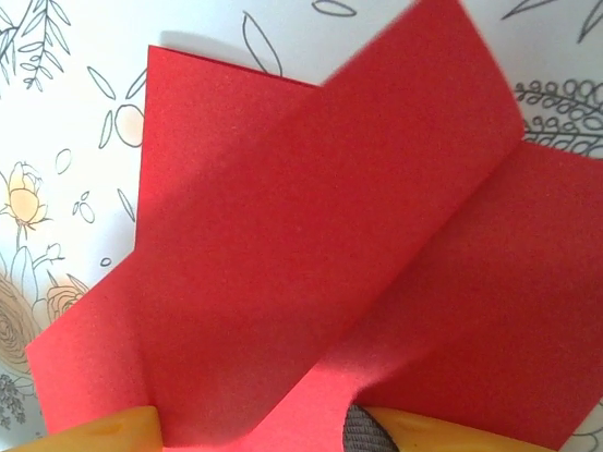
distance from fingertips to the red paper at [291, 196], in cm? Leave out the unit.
5.2
